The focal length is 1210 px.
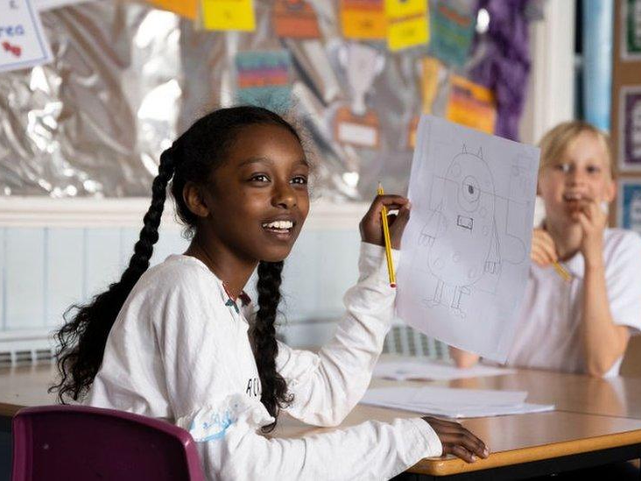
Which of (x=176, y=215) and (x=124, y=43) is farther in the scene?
(x=124, y=43)

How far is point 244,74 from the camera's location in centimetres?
292

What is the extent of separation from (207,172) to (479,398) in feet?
2.26

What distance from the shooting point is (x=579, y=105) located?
481cm

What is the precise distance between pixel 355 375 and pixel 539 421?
0.94ft

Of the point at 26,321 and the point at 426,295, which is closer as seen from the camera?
the point at 426,295

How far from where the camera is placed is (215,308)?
57.4 inches

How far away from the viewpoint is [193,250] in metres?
1.62

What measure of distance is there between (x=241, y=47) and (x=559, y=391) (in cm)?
120

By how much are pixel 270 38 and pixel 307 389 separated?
1.40 metres

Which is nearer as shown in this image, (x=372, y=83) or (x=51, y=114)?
(x=51, y=114)

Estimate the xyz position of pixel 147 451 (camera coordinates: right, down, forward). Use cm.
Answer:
(-19, 23, 132)

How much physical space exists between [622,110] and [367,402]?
7.50 feet

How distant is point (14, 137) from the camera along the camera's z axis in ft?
8.06

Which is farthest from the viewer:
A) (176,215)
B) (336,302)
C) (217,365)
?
(336,302)

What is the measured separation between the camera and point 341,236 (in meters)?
3.15

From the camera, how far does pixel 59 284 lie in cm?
251

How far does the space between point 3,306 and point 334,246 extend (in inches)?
38.9

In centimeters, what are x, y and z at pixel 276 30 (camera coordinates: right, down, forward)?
(-11, -52, 300)

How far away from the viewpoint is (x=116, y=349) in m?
1.46

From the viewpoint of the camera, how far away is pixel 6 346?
2.39 meters

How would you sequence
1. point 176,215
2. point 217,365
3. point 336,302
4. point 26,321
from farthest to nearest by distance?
point 336,302, point 26,321, point 176,215, point 217,365

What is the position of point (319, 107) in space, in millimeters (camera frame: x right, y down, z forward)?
(-3, -345, 3129)
